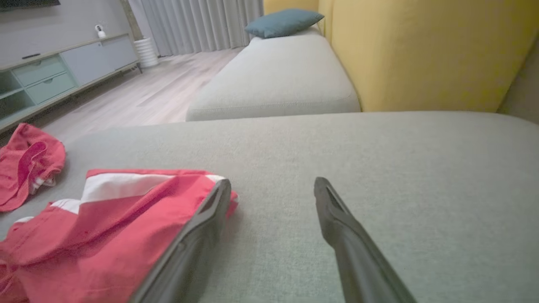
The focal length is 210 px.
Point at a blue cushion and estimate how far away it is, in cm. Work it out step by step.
Position in the image: (285, 22)
Endpoints: (249, 32), (319, 13)
Span in the image = √((319 − 249)² + (32 − 13)²) = 73 px
Actual span ≈ 53.5 cm
Distance = focal length × actual span / span in the image = 210 × 53.5 / 73 = 153.9 cm
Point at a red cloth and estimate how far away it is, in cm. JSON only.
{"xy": [36, 168], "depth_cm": 32.4}
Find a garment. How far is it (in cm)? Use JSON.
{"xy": [81, 251], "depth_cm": 20.5}
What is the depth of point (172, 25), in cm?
331.6
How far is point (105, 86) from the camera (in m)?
2.474
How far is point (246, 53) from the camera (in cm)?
110.2
